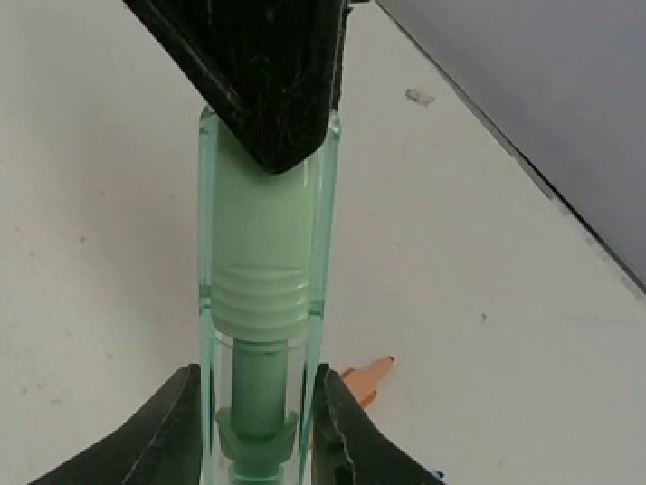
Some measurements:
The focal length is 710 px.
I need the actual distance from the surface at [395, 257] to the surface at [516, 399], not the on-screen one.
Roughly 0.143m
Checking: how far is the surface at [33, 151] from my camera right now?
Roughly 0.522m
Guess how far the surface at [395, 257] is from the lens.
Roughly 0.575m
